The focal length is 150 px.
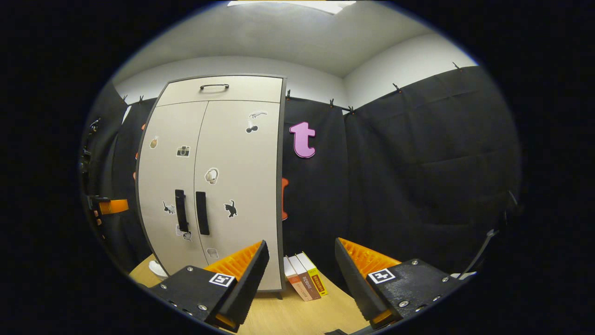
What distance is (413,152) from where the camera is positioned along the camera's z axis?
630 mm

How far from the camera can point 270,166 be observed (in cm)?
42.7

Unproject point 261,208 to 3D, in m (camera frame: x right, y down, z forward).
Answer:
(-0.108, 0.123, 0.407)

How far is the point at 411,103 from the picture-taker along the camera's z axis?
0.62 m

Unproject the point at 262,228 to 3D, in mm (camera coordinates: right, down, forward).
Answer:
(-107, 192, 403)

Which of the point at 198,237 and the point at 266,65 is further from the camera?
the point at 266,65

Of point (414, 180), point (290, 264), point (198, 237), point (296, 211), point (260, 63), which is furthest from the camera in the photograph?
point (260, 63)

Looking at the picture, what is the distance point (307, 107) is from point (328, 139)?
0.31 meters

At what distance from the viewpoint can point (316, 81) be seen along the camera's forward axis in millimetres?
1575

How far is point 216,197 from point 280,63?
1985mm

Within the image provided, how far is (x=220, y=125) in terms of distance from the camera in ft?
1.30

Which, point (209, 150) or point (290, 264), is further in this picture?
point (290, 264)

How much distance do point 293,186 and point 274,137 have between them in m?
0.48

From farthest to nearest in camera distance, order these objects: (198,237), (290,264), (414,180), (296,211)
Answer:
(296,211), (414,180), (290,264), (198,237)

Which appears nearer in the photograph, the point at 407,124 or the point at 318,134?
the point at 407,124

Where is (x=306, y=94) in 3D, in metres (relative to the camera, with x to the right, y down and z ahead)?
(0.095, -0.995, 1.480)

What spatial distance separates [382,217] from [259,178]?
76.6 centimetres

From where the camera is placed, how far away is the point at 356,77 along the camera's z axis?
1499 mm

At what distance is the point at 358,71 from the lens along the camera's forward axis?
145.7 cm

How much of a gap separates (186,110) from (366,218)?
1130 millimetres

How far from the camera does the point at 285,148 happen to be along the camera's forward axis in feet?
2.87

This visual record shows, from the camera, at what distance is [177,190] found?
30.9cm

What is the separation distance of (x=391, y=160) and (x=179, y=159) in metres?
1.01
